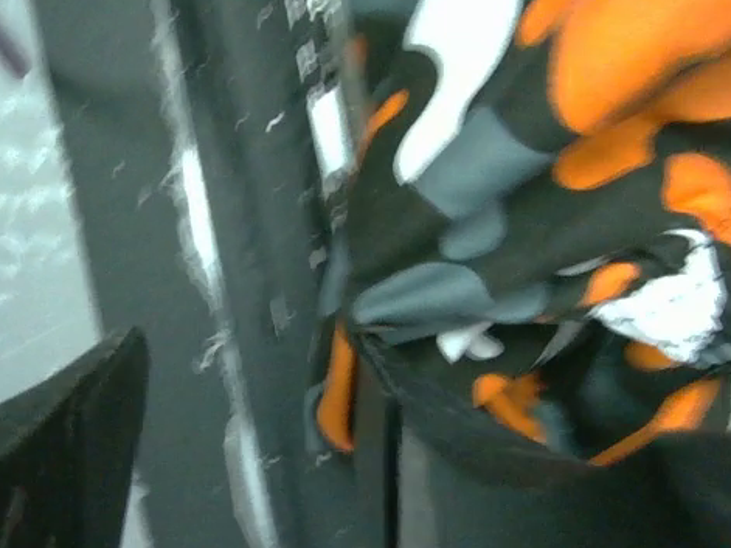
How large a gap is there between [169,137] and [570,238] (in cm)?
16.5

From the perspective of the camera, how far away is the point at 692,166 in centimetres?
15.4

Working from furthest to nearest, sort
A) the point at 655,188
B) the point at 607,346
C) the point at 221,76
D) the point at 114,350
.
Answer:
1. the point at 221,76
2. the point at 607,346
3. the point at 655,188
4. the point at 114,350

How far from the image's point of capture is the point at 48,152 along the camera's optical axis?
266 mm

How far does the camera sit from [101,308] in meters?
0.268

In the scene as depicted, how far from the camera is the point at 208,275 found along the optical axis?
0.262 metres

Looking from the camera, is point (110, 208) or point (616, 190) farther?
point (110, 208)

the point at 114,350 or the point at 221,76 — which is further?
the point at 221,76

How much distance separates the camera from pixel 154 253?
10.39 inches

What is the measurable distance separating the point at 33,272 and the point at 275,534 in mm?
149

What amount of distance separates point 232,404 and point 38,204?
0.118 meters

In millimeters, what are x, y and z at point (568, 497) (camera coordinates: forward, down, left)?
(44, 14, -12)

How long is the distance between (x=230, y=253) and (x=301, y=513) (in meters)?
0.106

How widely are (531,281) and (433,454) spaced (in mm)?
95

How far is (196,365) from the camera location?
0.266 m

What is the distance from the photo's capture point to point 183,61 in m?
0.257

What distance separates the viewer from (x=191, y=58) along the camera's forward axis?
257 mm

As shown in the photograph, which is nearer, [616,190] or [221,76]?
[616,190]

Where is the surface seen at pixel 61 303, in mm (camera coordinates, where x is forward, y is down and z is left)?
(271, 13, 129)

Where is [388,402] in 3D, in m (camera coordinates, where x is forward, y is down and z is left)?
(0.096, 0.018, -0.003)

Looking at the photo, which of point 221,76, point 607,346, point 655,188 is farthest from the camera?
point 221,76

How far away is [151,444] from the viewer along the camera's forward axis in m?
0.271
